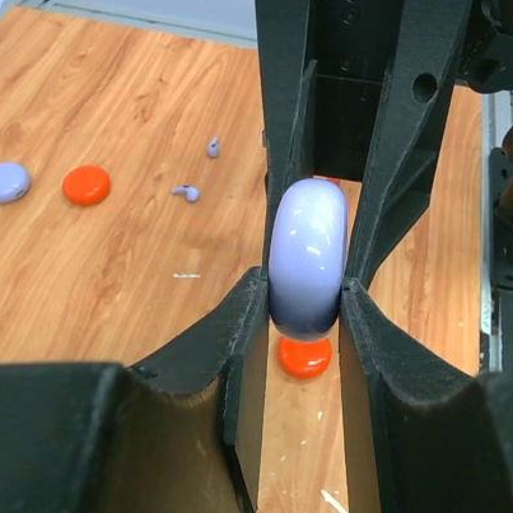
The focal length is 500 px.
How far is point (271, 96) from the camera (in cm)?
17.3
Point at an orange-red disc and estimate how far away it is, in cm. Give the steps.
Pixel: (304, 359)
Edge pixels: (279, 357), (330, 359)
Apparent span = sqrt((330 - 279)^2 + (359 - 357)^2) = 51 px
True span ≈ 4.5 cm
Distance = focal length * true span / apparent span = 500 * 4.5 / 51 = 44.1 cm
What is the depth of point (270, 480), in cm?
39.6
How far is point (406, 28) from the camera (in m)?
0.16
